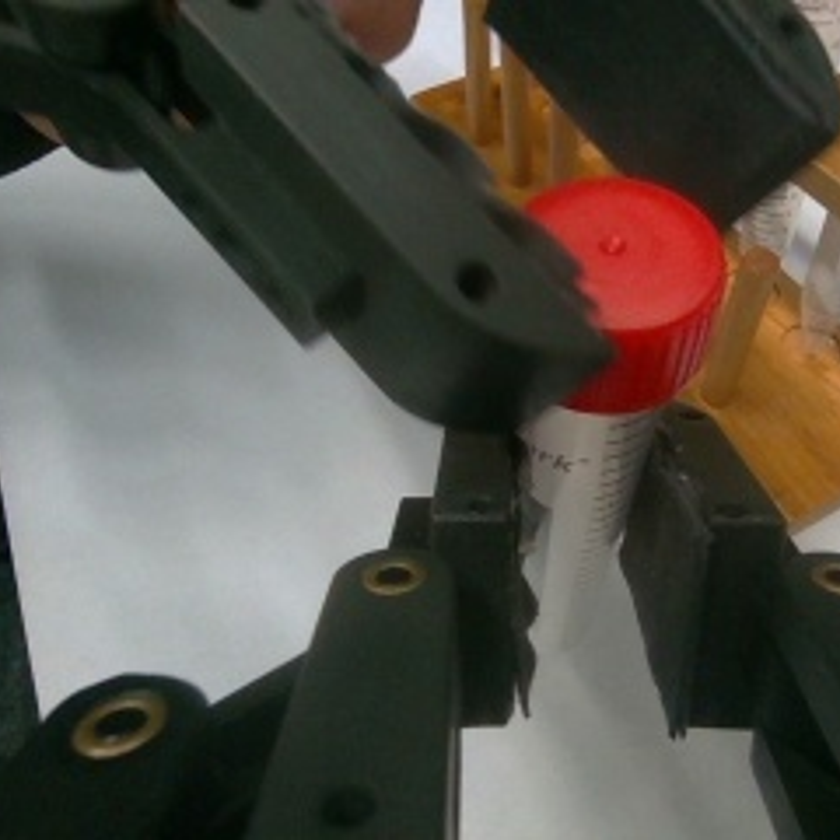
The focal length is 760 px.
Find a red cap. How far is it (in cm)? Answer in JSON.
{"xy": [642, 239], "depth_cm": 7.0}
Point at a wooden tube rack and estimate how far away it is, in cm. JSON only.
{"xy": [827, 421], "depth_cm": 22.8}
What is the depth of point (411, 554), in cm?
7.5
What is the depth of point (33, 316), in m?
0.279
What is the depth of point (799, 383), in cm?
23.7
